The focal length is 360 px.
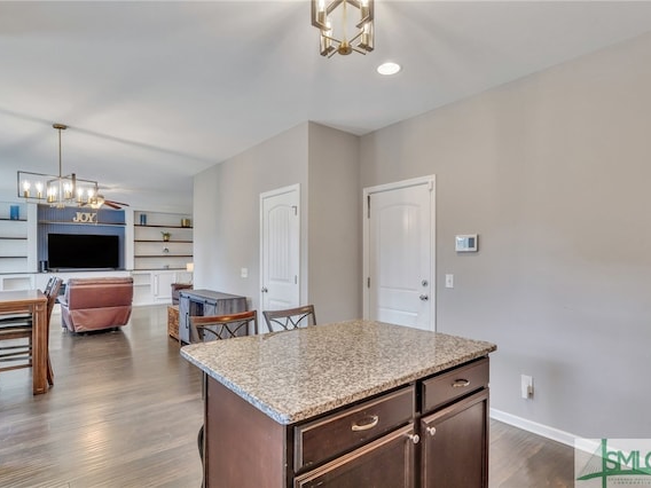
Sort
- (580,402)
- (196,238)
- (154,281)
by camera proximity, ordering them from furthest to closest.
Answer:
(154,281), (196,238), (580,402)

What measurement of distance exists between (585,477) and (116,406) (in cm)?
355

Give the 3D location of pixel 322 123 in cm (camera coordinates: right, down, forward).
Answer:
(-3, -127, 377)

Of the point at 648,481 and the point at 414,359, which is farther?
the point at 648,481

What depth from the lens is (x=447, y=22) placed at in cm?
212

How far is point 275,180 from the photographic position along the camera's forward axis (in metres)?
4.23

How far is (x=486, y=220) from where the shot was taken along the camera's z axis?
9.77 ft

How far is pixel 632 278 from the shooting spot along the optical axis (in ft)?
7.40

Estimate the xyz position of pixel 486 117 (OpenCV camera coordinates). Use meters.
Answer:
(1.34, -1.05, 2.99)

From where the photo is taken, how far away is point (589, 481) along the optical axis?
2143mm

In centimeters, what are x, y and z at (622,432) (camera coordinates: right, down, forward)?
(188, 119, 228)

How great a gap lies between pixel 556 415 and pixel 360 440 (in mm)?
2119

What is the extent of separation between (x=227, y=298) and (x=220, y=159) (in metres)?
2.06

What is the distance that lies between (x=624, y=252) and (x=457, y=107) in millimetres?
1716

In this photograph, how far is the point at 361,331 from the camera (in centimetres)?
208

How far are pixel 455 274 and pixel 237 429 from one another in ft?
7.91

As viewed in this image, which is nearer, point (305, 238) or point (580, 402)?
point (580, 402)

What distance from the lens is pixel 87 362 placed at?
4.41 m

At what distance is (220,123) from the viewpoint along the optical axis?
12.4 ft

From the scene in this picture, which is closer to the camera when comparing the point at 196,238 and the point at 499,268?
the point at 499,268

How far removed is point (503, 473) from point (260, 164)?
12.6 feet

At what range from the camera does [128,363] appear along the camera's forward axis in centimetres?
437

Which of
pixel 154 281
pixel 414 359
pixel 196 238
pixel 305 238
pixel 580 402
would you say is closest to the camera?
pixel 414 359
